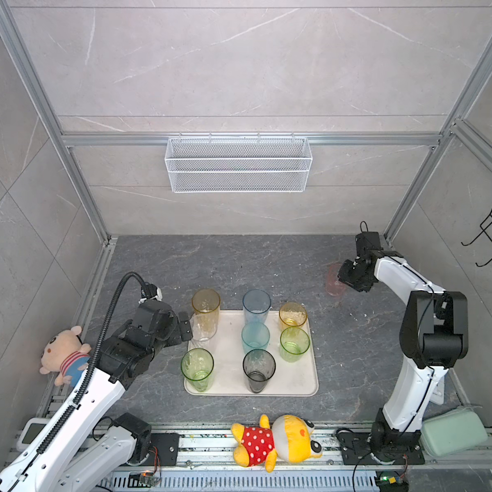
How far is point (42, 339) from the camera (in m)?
0.865
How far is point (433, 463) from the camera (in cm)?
73.3
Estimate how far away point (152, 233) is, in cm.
126.3
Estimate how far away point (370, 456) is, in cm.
73.7
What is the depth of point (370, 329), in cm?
97.1
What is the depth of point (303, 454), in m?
0.689
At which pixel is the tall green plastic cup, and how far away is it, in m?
(197, 369), 0.851 m
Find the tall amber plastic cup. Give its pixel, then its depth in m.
(206, 312), 0.852 m
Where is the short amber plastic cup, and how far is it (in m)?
(292, 315), 0.971 m
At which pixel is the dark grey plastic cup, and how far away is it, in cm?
(259, 366), 71.9 cm
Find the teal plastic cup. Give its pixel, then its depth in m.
(254, 335), 0.917 m
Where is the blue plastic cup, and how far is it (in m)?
(257, 302), 0.905 m
